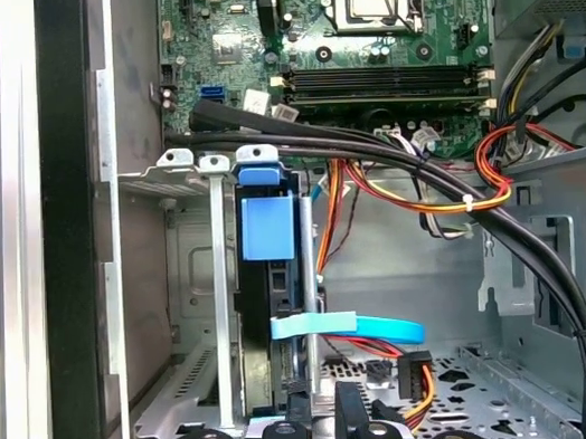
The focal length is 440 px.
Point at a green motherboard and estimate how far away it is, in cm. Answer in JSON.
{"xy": [219, 53], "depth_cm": 32.5}
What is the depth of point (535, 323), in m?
0.288
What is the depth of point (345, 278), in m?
0.343
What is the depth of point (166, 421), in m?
0.201
